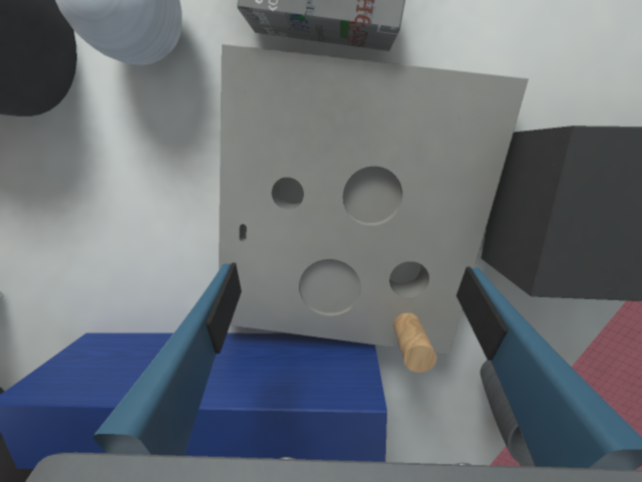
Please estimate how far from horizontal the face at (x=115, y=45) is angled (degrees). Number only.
62
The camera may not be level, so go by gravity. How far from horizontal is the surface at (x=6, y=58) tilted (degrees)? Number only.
90
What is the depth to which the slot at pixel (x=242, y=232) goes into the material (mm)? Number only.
6
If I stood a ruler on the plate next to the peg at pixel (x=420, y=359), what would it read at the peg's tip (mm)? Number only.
36
